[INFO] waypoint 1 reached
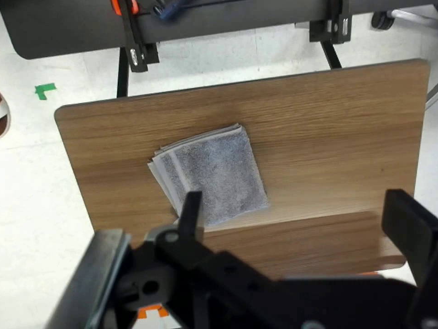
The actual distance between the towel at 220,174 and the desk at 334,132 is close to 215 mm.
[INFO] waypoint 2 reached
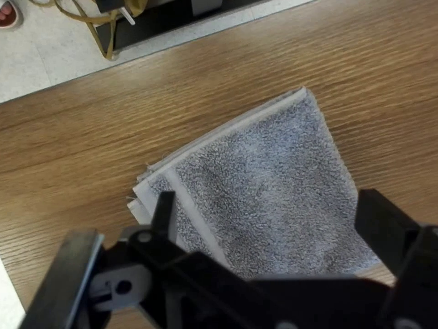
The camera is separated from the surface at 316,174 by 279 mm.
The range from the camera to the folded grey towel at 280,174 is 284 mm.
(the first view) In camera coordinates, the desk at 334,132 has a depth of 582 mm.
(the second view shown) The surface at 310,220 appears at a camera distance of 285 mm.
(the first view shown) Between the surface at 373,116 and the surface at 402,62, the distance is 97 mm.
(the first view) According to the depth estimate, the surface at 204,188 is 597 mm from the camera.
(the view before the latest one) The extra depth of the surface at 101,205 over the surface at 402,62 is 107 mm.
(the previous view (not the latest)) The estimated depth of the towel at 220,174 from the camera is 586 mm.
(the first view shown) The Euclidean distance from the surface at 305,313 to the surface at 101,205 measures 626 mm.
